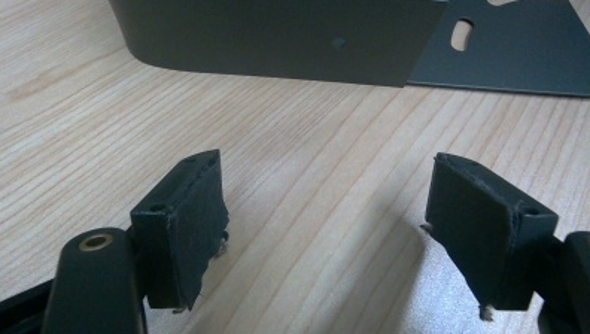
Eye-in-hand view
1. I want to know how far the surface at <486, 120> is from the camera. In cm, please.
13.3 cm
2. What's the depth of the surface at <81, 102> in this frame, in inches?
4.8 in
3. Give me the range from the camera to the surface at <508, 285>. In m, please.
0.064 m
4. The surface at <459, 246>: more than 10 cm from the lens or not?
no
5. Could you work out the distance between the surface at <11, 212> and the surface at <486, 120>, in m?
0.174 m
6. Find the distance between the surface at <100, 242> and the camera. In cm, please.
6.1 cm
